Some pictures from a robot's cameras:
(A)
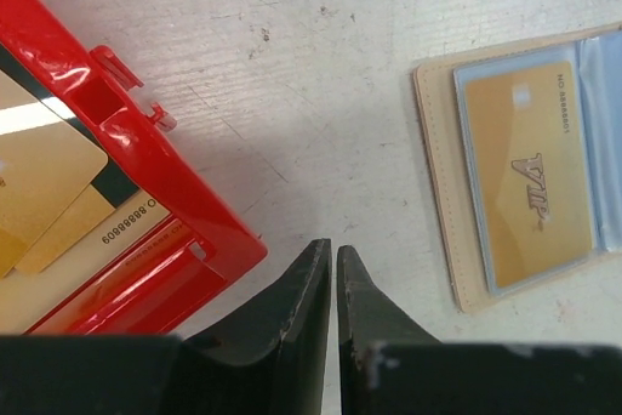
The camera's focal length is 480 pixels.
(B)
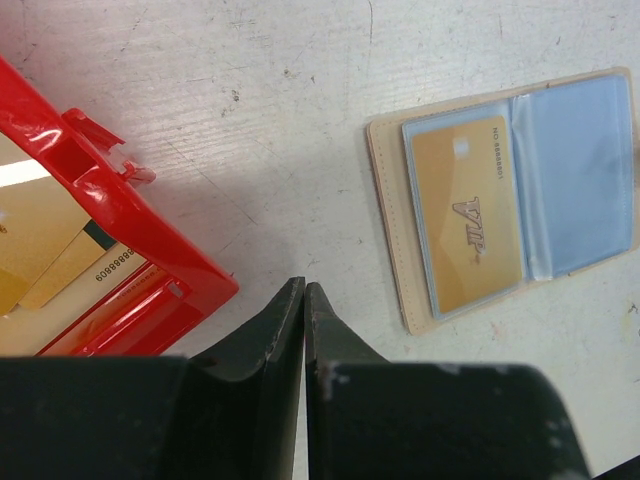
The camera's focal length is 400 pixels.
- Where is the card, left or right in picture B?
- right
